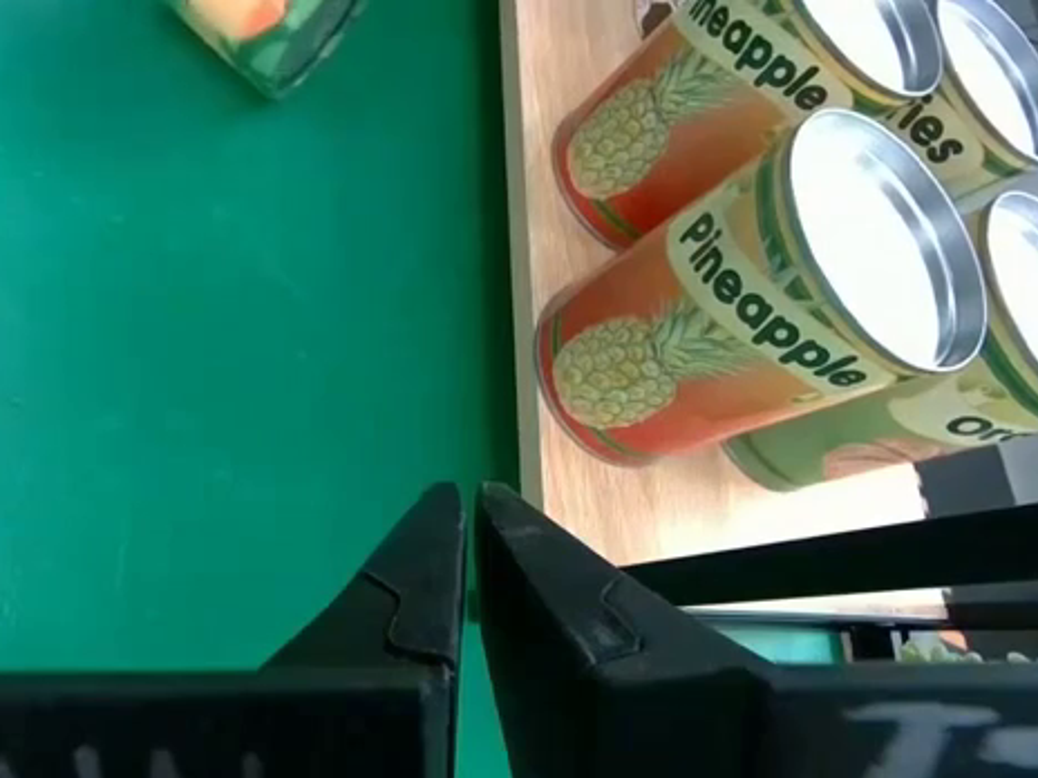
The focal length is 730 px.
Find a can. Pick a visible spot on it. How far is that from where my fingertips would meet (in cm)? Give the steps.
Where the fingertips would meet: at (484, 527), depth ≈ 10.9 cm
Can: at (799, 293), depth ≈ 15.5 cm
Ahead = object depth − fingertip depth = 15.5 − 10.9 = 4.6 cm
Right of the fingertips ≈ 7.2 cm
Down from the fingertips ≈ -4.2 cm
Straight-line distance = √(ahead² + right² + down²) = √(4.6² + 7.2² + (-4.2)²) = 9.5 cm
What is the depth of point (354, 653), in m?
0.061
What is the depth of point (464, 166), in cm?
30.3
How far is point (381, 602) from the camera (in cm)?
7.0
